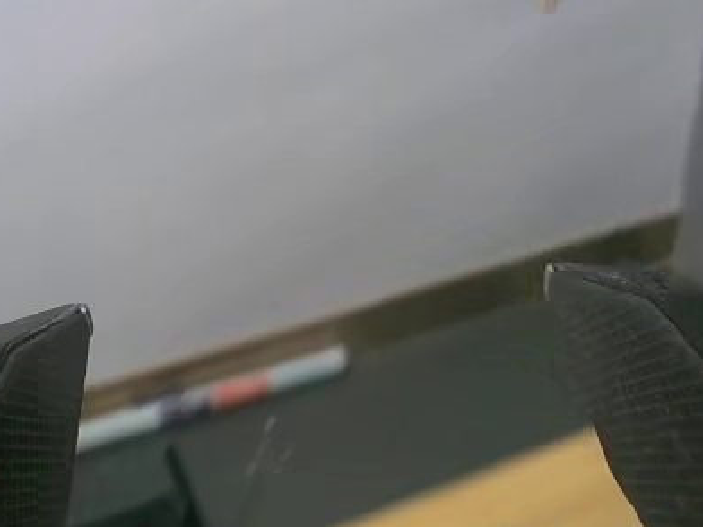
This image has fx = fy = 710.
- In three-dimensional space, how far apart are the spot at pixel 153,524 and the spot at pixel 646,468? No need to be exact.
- around 37 in
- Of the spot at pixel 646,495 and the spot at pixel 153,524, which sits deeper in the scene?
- the spot at pixel 153,524
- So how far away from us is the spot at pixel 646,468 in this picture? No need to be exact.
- around 3 in
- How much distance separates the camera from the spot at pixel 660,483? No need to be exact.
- around 3 in
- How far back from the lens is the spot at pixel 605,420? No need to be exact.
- around 4 in
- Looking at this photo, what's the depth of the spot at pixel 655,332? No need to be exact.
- around 3 in
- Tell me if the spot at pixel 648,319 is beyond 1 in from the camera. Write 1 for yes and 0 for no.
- 1
